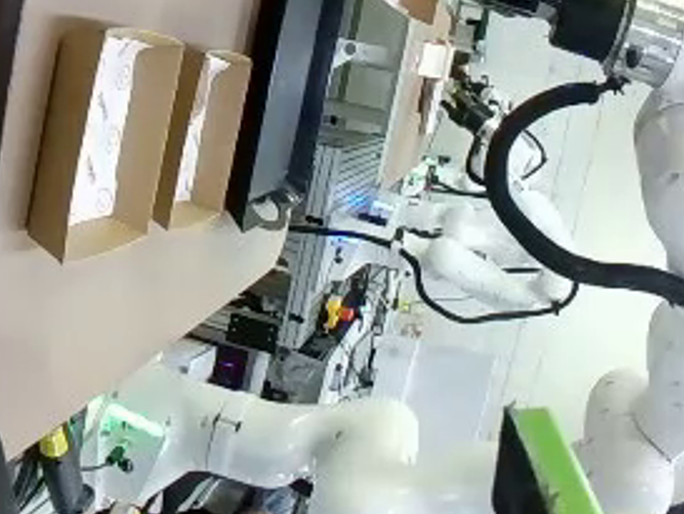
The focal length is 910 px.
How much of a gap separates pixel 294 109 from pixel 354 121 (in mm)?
1784

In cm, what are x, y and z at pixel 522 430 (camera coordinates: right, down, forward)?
(2.7, 2.6, 13.3)

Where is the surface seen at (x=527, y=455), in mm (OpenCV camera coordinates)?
(27, 29, 128)

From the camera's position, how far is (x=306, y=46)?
107.2 cm

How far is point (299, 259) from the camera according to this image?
8.798 feet

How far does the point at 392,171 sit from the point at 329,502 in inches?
69.95

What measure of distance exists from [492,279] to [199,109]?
2.091 m

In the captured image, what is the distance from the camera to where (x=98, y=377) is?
0.691 m

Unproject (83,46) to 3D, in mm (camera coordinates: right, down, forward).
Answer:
(-148, -120, 495)

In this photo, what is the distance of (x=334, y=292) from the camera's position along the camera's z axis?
2.875m

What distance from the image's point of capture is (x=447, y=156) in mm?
3546

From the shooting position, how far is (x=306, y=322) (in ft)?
9.137

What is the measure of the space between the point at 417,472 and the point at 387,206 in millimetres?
2042

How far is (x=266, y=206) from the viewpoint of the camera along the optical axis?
1.047 metres

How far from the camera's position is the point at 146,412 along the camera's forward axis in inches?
44.04

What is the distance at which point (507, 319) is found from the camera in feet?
9.229

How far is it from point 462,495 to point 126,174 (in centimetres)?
61.5

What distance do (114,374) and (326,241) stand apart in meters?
1.968
